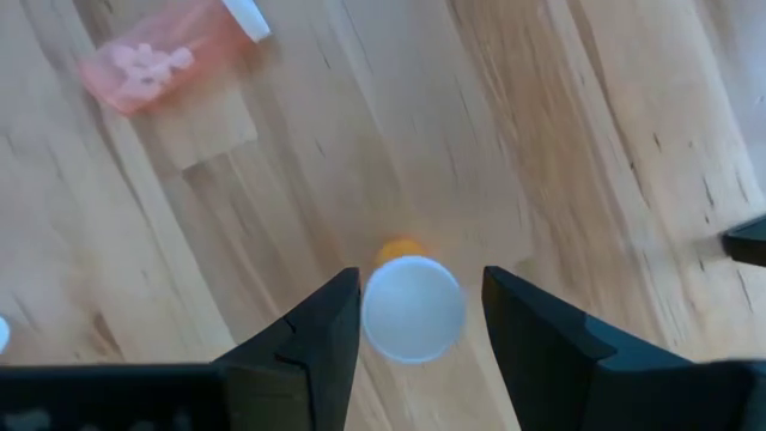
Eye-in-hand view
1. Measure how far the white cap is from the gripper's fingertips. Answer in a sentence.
Right now, the white cap is 1.6 cm from the gripper tips.
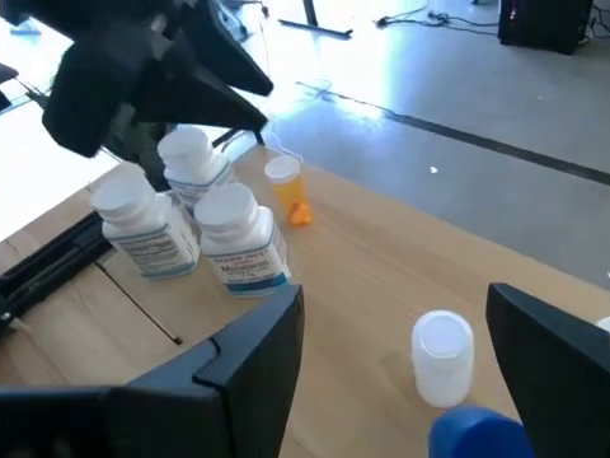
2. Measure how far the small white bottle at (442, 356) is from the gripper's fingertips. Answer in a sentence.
Right now, the small white bottle at (442, 356) is 10.5 cm from the gripper tips.
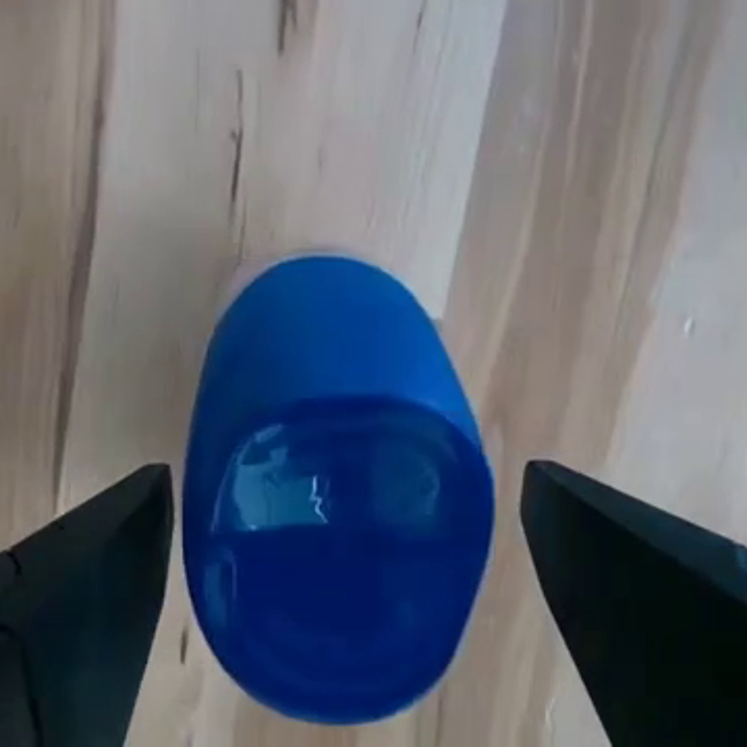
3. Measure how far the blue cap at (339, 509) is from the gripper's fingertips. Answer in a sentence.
Right now, the blue cap at (339, 509) is 2.1 cm from the gripper tips.
